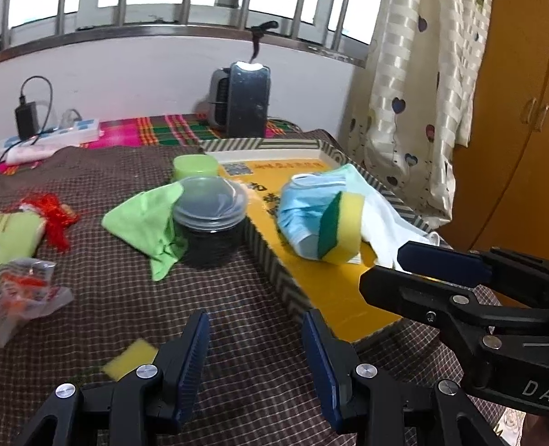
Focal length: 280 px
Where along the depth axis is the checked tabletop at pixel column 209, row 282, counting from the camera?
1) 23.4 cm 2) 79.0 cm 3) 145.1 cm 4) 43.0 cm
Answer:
1
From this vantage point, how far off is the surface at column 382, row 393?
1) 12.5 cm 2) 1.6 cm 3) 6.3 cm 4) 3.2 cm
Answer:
3
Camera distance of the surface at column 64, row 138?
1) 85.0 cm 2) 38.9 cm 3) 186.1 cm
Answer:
2
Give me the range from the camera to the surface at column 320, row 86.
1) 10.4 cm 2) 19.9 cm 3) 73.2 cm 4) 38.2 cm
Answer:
3
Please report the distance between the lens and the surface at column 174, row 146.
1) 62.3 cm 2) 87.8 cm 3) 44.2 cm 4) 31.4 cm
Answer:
3
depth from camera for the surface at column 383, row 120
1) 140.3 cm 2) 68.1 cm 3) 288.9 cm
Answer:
2
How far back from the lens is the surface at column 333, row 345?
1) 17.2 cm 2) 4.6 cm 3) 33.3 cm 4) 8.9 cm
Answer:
4
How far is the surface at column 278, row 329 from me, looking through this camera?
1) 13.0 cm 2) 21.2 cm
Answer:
2
